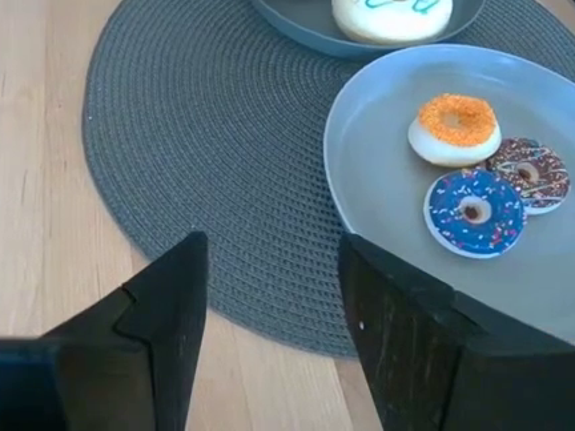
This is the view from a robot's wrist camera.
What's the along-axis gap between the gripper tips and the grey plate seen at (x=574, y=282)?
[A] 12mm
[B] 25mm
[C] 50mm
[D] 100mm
D

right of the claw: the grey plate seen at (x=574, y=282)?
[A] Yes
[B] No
A

